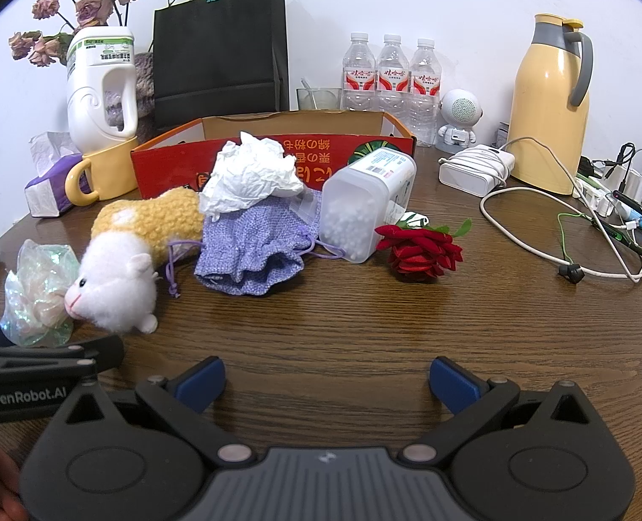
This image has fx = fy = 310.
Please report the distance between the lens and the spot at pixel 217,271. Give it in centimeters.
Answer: 18.9
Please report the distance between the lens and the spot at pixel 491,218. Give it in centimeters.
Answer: 30.0
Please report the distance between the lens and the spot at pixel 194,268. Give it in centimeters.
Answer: 23.4
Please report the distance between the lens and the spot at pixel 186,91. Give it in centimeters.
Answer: 49.8
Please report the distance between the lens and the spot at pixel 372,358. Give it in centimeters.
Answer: 16.2
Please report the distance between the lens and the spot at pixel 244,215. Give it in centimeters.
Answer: 21.8
